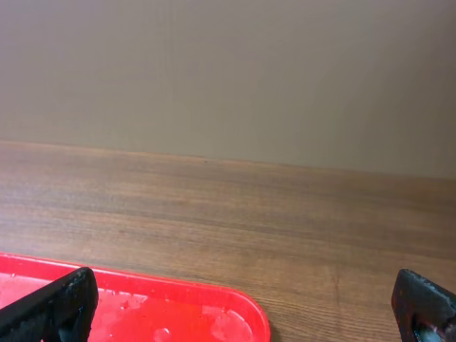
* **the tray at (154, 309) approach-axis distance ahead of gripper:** 142 mm
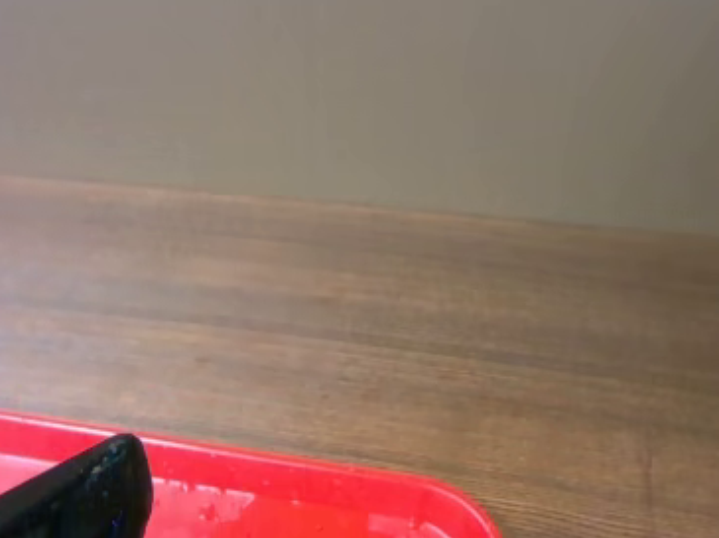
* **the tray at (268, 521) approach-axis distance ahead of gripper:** 142 mm
